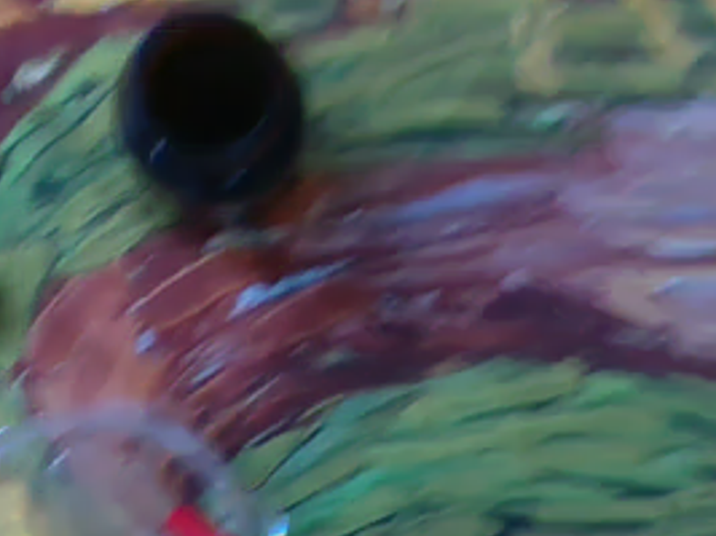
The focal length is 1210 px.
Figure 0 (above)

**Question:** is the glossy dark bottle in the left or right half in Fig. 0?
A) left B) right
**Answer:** A

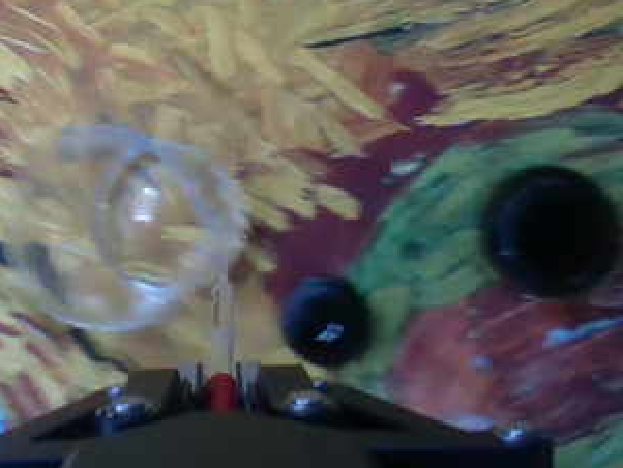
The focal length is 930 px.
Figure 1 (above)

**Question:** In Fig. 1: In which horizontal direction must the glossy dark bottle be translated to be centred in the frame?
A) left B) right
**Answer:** A

